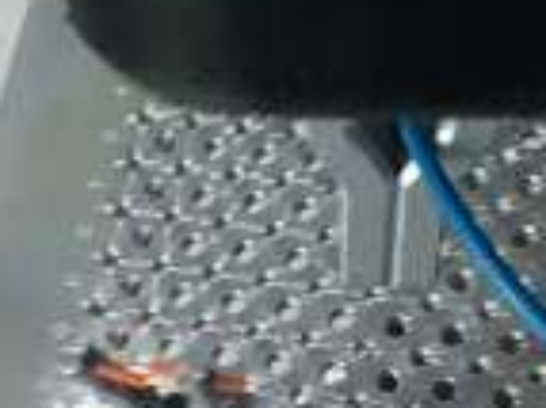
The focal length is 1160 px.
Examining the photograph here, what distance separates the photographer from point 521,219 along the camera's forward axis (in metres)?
0.41

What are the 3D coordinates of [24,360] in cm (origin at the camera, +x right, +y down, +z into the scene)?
(-9.0, 5.7, 42.5)

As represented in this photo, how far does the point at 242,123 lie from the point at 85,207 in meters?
0.07

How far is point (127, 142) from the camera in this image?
0.45 metres

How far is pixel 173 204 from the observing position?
1.424 feet

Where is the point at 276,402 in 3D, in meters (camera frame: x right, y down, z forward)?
(0.001, 0.069, 0.404)

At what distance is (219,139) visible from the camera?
442mm

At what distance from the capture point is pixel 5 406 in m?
0.42

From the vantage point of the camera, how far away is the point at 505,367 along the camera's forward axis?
1.307 ft

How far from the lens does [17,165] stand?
17.98 inches

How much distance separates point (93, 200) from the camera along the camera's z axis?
0.44 meters

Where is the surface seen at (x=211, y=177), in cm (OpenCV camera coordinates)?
(-2.3, -1.0, 43.5)

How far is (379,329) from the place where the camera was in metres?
0.41
